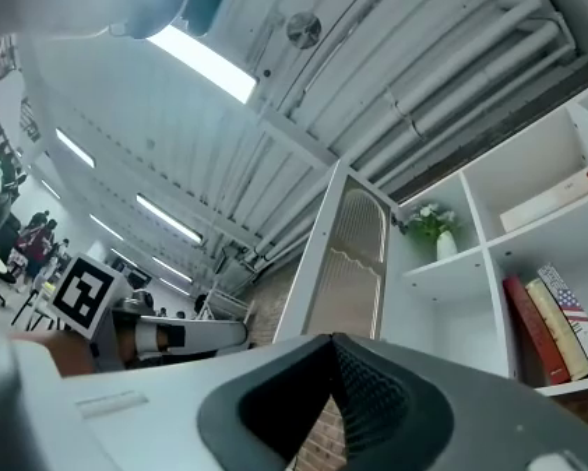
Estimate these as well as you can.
Q: how far apart the surface at (348,55) and the surface at (180,118)
I need it in metres. A rough figure will do.
A: 1.8
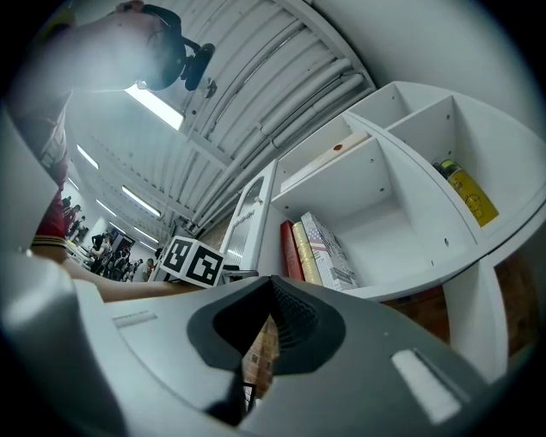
Q: how far apart the surface at (221,129) and the surface at (292,120)
I need it in metres. A rough figure will do.
A: 1.0
